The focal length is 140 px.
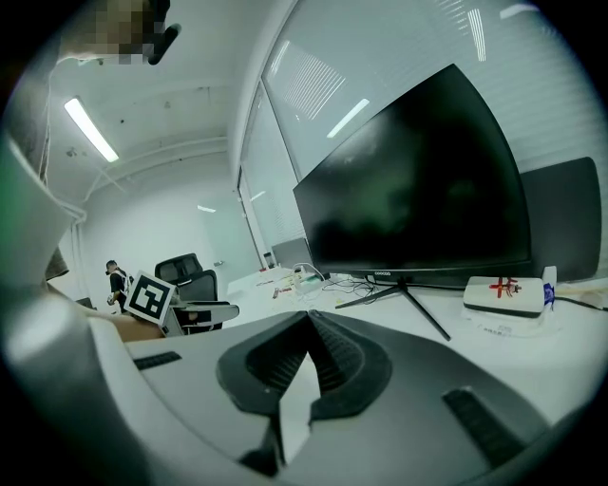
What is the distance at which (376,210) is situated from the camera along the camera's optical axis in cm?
30.9

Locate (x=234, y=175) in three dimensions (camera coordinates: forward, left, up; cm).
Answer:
(244.8, 140.2, 130.1)

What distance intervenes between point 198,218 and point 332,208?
3052 millimetres

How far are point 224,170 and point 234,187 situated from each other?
48.6 cm

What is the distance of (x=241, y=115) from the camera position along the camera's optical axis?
1340 millimetres

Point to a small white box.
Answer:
[503, 295]

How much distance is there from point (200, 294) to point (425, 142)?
52.69 inches

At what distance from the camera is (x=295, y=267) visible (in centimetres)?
112.5

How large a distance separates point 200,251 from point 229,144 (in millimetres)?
2182

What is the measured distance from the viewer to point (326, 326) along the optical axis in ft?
0.271

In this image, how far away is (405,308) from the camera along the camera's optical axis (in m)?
0.312

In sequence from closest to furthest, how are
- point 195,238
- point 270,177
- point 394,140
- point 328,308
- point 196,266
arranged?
point 394,140 → point 328,308 → point 196,266 → point 270,177 → point 195,238

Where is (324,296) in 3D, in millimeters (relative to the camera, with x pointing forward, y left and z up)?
(558, -70, -219)

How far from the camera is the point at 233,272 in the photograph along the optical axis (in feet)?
8.725

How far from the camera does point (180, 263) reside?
74.2 cm

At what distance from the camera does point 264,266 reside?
2713 millimetres

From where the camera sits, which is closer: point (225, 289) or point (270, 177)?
point (270, 177)

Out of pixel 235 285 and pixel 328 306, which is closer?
pixel 328 306
